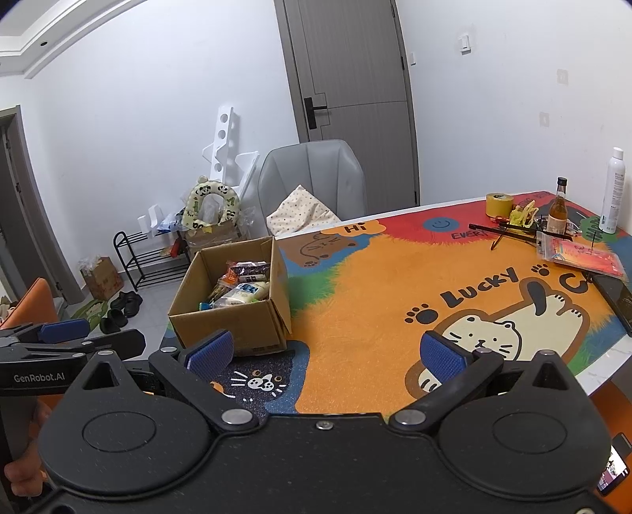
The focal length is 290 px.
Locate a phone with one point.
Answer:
(616, 297)

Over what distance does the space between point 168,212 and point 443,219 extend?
6.956ft

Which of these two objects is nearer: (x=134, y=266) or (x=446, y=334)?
(x=446, y=334)

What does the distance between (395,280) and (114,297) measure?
2589 millimetres

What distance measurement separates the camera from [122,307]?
6.387 feet

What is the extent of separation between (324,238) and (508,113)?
40.26 inches

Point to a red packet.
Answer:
(581, 253)

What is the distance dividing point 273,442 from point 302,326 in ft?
1.416

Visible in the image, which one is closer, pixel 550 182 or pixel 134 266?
pixel 550 182

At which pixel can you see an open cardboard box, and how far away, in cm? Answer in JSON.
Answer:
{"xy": [233, 316], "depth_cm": 38.0}

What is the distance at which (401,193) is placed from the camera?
92.01 inches

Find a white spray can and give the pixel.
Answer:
(612,190)

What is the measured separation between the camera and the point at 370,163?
2190 millimetres

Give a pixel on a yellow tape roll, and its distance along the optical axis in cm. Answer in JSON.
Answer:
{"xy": [500, 204], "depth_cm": 67.3}

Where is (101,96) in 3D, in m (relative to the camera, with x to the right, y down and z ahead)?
(-1.785, -1.328, 1.586)

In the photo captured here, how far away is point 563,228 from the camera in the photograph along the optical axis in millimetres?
537

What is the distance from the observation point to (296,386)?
369mm

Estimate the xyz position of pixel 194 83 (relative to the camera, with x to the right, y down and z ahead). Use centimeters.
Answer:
(-94.2, -129.6, 172.3)

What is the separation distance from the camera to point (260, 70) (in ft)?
5.773

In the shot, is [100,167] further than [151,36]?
Yes

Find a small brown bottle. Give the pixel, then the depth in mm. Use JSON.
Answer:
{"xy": [558, 210], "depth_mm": 533}

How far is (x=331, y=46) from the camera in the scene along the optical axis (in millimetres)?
1723

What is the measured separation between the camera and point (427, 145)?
1.937m
